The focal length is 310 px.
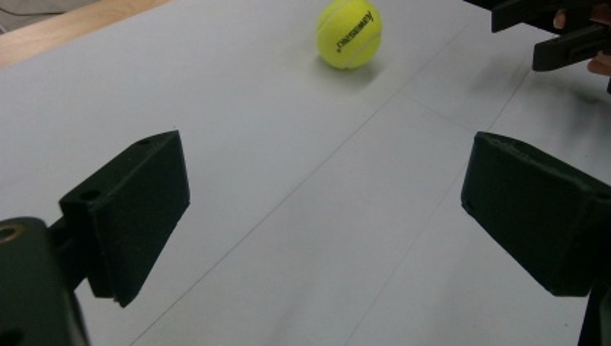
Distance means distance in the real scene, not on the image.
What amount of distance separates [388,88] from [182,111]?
0.205 meters

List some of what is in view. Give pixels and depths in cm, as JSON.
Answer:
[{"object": "ball", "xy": [349, 33], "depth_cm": 28.6}]

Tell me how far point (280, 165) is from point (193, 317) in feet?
0.406

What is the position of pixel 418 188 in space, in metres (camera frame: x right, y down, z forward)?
(0.092, 0.013, 0.250)

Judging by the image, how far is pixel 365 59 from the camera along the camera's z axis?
0.310 meters

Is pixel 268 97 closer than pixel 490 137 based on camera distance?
No

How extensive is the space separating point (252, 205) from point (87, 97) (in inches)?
7.52

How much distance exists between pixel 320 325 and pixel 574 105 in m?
0.357

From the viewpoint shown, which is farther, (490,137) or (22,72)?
(22,72)

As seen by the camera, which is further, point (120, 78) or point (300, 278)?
point (120, 78)

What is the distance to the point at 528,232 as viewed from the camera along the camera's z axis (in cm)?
7.2

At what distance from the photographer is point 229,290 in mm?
189

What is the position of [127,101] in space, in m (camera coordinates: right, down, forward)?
(-0.159, -0.064, 0.280)

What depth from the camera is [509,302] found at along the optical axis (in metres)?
0.200

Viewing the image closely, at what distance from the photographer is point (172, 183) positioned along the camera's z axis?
8.7 cm

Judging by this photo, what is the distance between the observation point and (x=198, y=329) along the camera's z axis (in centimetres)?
17.4

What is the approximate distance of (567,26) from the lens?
0.289m

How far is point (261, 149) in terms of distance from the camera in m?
0.260
